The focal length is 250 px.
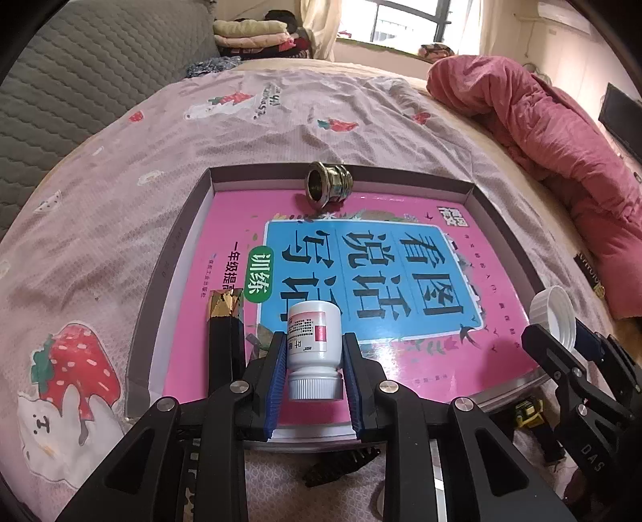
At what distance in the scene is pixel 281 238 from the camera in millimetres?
198

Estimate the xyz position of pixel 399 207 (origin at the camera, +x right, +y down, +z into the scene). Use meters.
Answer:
(0.084, -0.069, 0.237)

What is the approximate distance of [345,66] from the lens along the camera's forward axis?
995mm

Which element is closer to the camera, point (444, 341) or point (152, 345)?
point (152, 345)

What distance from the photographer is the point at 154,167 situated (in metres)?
0.257

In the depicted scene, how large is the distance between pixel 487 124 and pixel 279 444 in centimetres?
101.1

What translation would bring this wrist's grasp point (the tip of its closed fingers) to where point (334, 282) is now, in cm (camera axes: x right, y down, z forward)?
(1.3, -3.0, 4.4)

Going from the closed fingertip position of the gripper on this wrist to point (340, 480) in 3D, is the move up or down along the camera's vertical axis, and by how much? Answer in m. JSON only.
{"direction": "down", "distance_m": 0.080}

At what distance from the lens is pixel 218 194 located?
226 millimetres

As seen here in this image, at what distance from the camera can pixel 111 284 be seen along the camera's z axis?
15.9 cm

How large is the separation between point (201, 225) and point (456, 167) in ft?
1.291

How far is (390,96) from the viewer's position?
555 mm

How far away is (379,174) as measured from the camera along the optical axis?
0.234 metres

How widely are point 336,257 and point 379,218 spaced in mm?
68

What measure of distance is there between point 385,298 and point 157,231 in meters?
0.205

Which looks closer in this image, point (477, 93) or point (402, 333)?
point (402, 333)

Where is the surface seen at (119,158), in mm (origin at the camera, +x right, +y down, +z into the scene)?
(-316, -187, 269)

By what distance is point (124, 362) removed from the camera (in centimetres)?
12.4

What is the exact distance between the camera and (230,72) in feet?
2.048

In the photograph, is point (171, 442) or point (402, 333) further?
point (402, 333)

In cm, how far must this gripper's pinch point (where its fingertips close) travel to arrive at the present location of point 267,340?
3.4

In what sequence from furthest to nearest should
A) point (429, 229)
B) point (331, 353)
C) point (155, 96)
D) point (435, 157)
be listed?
point (155, 96) > point (435, 157) > point (429, 229) > point (331, 353)

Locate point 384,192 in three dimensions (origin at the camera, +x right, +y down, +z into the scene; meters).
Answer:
(0.072, -0.089, 0.248)

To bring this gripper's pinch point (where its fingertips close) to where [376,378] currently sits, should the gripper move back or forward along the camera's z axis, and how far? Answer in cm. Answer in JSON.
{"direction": "back", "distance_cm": 4.6}

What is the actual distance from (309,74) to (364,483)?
0.900 metres

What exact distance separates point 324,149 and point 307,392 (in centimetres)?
30.1

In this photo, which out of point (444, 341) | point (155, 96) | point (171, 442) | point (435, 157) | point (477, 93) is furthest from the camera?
point (477, 93)
